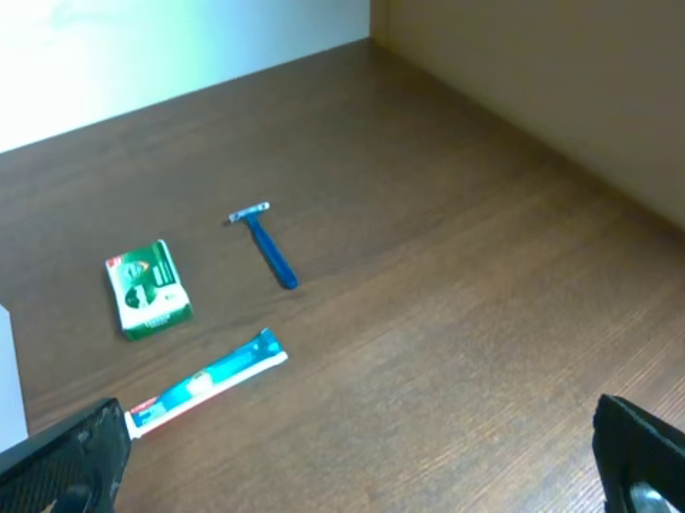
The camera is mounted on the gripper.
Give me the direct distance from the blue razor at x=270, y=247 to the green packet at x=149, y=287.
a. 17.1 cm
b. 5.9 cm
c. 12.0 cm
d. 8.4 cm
c.
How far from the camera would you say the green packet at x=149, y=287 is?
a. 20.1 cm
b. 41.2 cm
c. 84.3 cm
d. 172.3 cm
b.
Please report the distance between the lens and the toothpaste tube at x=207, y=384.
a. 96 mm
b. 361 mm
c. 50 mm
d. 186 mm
b.
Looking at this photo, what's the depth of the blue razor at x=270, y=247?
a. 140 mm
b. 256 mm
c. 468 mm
c.
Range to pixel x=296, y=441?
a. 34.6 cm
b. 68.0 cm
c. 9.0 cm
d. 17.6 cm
a.
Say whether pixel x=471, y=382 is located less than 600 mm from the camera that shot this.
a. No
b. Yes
b.
